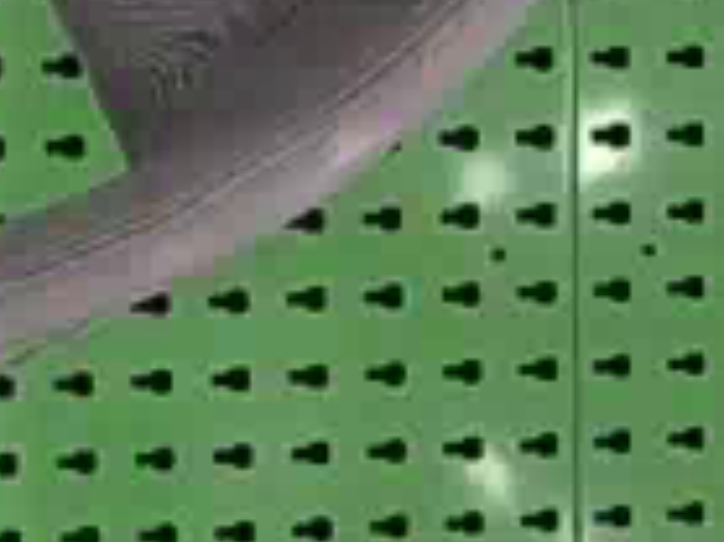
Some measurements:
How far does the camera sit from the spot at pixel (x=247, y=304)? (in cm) Roughly 71.6 cm.
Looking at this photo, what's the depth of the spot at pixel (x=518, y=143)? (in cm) Roughly 73.6 cm.
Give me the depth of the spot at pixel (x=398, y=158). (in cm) Roughly 72.5 cm.
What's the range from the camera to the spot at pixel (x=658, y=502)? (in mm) Roughly 745 mm.
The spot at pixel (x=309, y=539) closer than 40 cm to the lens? No.
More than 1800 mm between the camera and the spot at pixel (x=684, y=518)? No.
